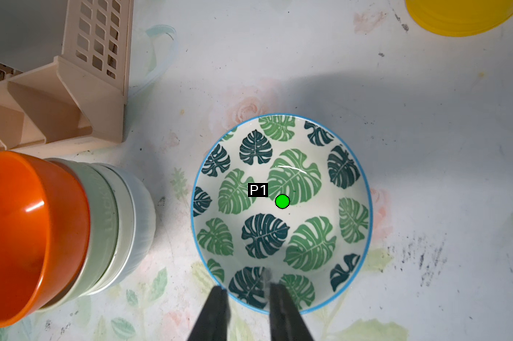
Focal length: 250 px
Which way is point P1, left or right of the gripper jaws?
right
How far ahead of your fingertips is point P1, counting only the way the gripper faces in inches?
4.4 in
